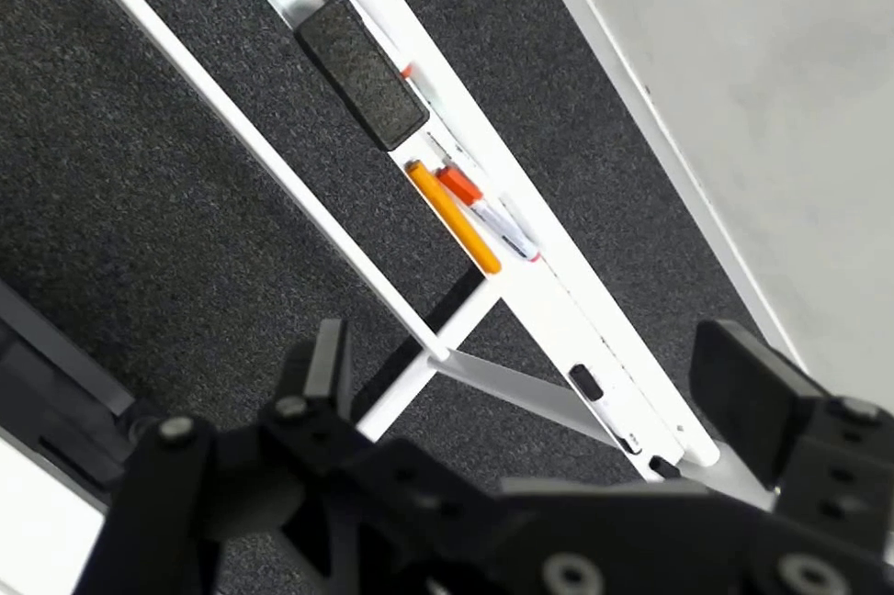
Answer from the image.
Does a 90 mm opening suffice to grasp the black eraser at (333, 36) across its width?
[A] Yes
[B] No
A
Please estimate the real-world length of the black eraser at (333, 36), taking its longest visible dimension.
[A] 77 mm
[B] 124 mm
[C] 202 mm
B
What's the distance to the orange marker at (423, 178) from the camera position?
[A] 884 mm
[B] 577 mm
B
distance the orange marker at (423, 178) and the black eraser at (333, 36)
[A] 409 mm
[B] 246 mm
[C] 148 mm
C
